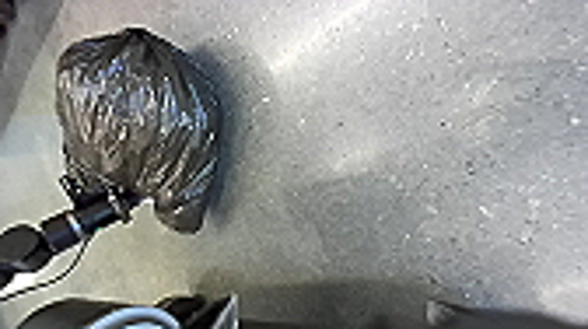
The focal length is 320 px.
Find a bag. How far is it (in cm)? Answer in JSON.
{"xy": [141, 110], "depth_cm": 45.4}
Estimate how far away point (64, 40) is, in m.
0.839
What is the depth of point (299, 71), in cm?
46.0
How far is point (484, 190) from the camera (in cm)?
35.6
